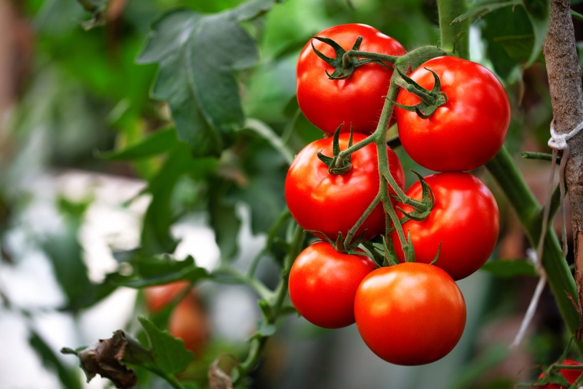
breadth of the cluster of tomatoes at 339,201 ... 0.115 m
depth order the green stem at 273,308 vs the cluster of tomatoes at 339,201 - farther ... the green stem
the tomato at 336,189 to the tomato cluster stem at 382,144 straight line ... 0.036 m
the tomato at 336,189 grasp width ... 0.067 m
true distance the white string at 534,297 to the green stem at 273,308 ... 0.191 m
